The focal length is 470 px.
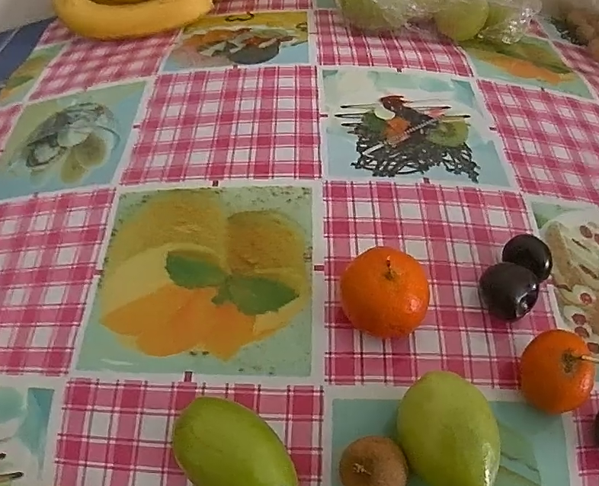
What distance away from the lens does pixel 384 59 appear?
0.347 m

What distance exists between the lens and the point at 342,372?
199 mm

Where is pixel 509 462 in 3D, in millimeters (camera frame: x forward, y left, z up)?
(172, -94, -88)

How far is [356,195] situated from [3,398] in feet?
0.710

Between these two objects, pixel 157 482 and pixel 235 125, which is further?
pixel 235 125

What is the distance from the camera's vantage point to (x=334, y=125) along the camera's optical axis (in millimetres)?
301

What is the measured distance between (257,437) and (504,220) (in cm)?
18.6

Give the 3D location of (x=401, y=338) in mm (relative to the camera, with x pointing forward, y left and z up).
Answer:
(209, -47, -42)

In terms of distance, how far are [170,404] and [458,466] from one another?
12.3 cm

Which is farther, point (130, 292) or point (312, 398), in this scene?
point (130, 292)

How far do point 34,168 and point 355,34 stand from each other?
0.278 m

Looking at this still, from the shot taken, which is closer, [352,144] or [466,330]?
[466,330]

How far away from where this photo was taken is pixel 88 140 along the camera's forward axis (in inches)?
12.02

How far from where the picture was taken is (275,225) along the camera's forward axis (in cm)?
24.9

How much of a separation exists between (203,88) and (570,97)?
0.959ft

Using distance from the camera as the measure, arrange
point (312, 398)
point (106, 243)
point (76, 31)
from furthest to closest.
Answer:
point (76, 31) > point (106, 243) > point (312, 398)

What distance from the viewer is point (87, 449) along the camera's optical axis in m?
0.176

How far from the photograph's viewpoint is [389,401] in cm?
19.0

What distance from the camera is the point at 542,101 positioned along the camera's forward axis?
328 millimetres

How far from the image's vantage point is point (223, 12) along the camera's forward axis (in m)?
0.422

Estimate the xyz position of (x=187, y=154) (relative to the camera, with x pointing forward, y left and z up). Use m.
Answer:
(0.288, 0.069, 0.058)

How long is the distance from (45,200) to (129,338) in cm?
12.5

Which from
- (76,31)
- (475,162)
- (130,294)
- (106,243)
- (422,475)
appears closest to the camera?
(422,475)
